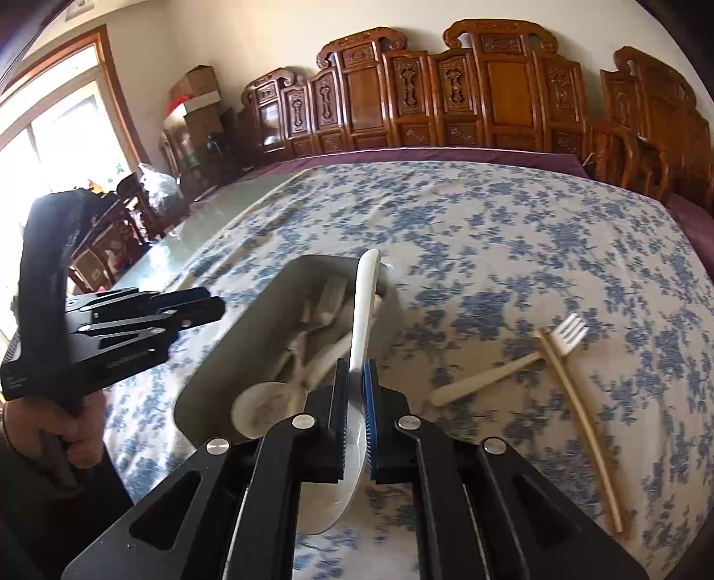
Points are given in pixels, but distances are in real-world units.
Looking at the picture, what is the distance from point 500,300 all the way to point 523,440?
0.14m

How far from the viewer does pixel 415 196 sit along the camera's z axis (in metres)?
0.45

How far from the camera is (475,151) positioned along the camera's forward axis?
0.92 metres

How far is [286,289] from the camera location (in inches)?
11.05

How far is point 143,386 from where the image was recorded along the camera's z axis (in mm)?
272

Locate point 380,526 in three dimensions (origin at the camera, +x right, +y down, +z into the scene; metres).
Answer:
(0.017, 0.147, 0.134)

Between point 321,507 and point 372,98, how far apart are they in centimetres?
149.0

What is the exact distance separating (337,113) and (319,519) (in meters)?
1.59

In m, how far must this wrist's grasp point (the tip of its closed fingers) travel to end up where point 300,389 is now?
0.10

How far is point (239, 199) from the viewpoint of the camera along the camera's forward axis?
0.74m

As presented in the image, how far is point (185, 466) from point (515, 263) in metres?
0.33

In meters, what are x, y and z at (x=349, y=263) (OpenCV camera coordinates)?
(-0.006, -0.036, 0.264)

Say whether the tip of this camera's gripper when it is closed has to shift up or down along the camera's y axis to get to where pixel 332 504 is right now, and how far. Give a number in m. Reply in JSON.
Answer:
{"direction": "down", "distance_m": 0.054}

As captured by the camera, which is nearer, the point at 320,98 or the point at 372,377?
the point at 372,377

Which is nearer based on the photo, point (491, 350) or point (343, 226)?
point (491, 350)

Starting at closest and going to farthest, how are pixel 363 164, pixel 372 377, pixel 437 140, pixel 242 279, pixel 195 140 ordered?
pixel 372 377
pixel 242 279
pixel 363 164
pixel 437 140
pixel 195 140

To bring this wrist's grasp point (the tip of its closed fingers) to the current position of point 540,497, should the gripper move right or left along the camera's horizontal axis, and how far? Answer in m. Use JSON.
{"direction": "right", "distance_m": 0.045}

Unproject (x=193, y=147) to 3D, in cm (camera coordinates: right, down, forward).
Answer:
(-113.6, -107.5, 146.1)

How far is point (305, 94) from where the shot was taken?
4.105ft

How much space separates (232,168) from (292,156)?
0.48m

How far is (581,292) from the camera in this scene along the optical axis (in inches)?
8.68

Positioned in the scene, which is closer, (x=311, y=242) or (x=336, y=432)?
(x=336, y=432)

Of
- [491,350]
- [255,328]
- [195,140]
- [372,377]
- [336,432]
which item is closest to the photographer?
[336,432]

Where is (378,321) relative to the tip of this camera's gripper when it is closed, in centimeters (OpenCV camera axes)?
(1.6, -2.2, 7.3)

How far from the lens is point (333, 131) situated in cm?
130.8

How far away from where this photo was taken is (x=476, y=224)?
34.8 centimetres

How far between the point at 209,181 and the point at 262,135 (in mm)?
481
